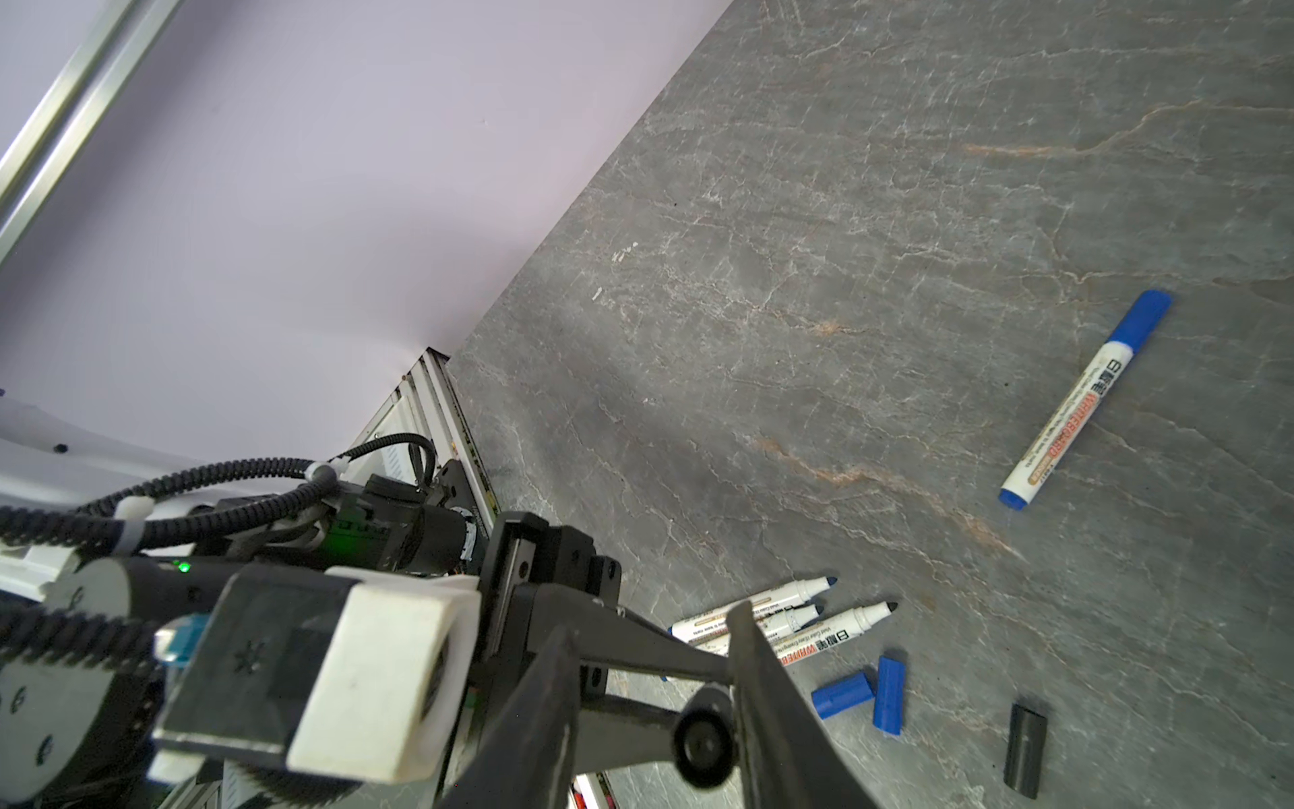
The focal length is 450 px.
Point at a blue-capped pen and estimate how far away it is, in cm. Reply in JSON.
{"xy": [1086, 400], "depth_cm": 25.0}
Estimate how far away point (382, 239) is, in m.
0.577
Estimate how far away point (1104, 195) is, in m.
0.293
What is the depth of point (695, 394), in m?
0.406
